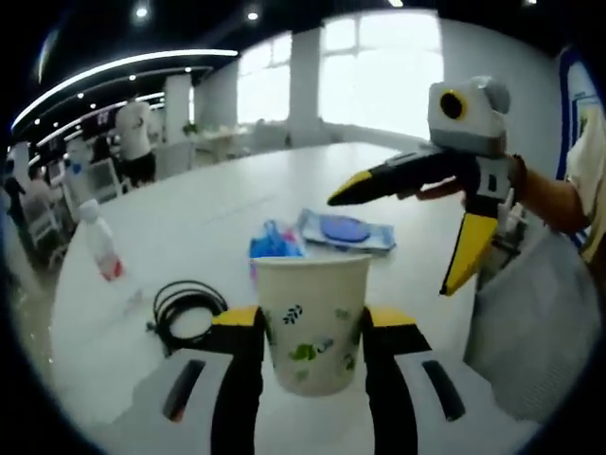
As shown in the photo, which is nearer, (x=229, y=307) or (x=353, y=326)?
(x=353, y=326)

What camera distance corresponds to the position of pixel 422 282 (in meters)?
0.297

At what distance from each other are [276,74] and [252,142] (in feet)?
5.341

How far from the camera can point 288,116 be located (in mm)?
3006

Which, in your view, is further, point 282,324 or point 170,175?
point 170,175

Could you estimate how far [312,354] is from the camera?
3.39 inches

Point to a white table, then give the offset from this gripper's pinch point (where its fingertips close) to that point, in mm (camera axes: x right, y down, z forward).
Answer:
(312, 180), offset (10, -207, 616)

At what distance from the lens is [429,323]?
0.223 metres

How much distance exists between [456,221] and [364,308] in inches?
22.65

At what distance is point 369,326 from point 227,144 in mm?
3490

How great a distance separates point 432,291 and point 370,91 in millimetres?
2554

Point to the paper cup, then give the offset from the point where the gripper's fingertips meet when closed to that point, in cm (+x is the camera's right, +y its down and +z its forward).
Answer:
(312, 321), offset (0.4, -0.4, -3.8)

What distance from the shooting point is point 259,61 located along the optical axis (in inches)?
114.96

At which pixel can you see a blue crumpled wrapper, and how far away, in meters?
[275,242], 0.330 meters

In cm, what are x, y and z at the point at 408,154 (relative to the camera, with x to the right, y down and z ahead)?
(9.9, -6.9, 17.9)

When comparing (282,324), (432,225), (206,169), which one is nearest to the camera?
(282,324)

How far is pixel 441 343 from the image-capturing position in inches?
7.49

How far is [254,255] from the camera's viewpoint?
34.1cm

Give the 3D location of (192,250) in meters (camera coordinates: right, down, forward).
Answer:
(-0.237, 0.057, 0.351)

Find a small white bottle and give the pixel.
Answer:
[99,242]

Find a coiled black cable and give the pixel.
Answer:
(185, 309)

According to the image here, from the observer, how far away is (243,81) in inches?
133.30
